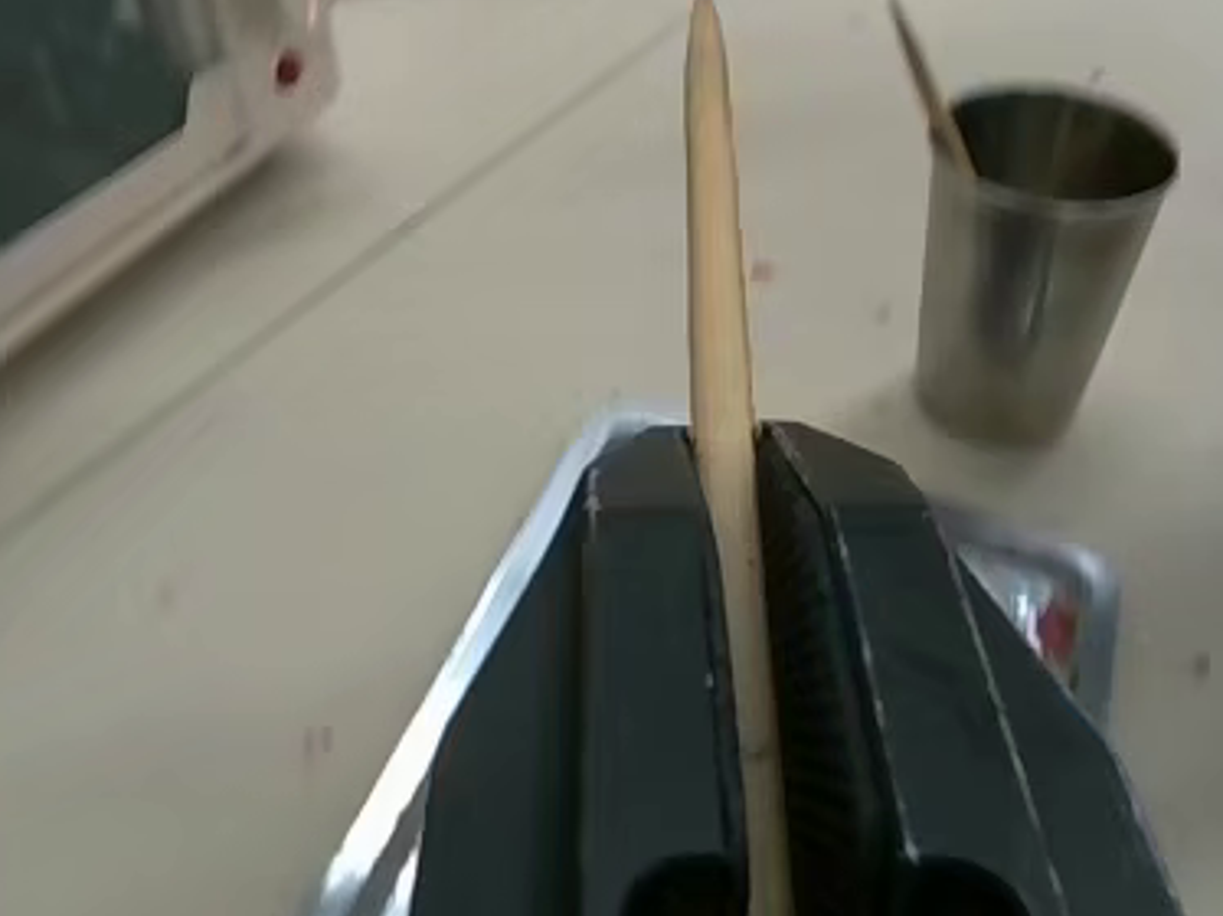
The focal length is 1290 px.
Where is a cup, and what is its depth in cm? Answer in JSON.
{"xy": [1038, 237], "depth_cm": 30.5}
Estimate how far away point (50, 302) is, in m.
0.354
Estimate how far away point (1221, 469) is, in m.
0.333
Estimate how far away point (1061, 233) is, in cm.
30.3
